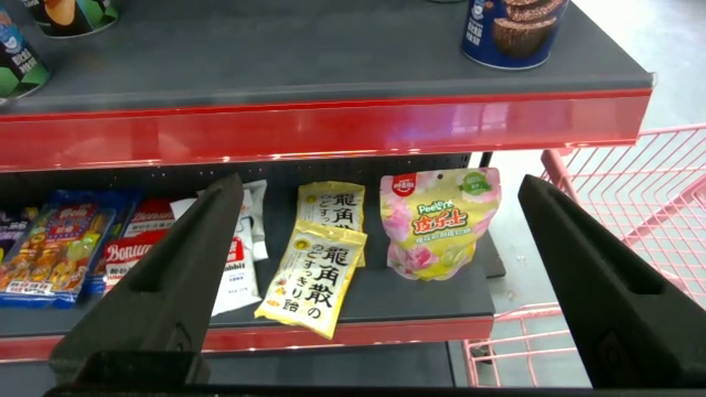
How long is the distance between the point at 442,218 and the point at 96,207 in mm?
633

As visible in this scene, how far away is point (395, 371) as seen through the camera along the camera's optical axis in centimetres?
90.5

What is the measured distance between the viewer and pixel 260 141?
247 millimetres

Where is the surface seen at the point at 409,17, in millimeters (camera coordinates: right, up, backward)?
(53, 164, -321)

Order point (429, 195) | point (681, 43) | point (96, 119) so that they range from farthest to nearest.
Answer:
1. point (681, 43)
2. point (429, 195)
3. point (96, 119)

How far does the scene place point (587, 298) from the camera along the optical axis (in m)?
0.089

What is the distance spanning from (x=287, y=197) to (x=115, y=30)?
0.437 meters

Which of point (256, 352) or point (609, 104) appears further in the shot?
point (256, 352)

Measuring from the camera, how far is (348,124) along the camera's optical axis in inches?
9.64

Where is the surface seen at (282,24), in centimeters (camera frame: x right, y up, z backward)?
(-6.0, 15.6, -32.0)

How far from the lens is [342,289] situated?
57.8 cm

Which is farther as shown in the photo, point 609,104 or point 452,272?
point 452,272

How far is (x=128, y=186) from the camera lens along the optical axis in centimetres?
72.1

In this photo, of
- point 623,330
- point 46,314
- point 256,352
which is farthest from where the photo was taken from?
point 256,352

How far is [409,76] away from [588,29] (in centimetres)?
17.0

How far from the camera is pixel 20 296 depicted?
0.579m

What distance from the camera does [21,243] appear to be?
0.639 meters

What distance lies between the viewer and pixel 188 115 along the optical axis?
0.238m

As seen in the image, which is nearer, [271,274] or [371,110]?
[371,110]

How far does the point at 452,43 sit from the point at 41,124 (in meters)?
0.300

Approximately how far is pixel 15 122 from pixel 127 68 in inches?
3.13

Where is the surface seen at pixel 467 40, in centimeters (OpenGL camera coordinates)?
(8.5, 11.7, -26.2)

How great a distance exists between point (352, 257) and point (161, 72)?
0.429m
